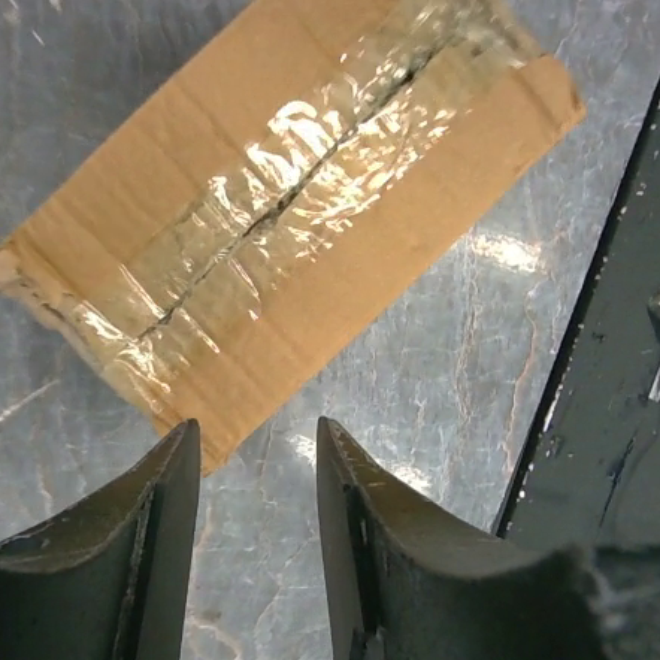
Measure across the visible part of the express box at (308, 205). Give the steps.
Actual size ≈ 11.0 cm
Edge pixels: (179, 71), (396, 297)
Size in pixels = √((396 - 179)² + (297 - 71)²) = 313 px
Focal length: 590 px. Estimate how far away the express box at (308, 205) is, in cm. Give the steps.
Depth = focal length · actual size / size in pixels = 590 · 11.0 / 313 = 20.7 cm
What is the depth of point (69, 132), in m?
0.326
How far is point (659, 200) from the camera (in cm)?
36.6
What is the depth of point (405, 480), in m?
0.372
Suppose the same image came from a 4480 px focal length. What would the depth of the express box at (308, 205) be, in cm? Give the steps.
Depth = focal length · actual size / size in pixels = 4480 · 11.0 / 313 = 157.4 cm
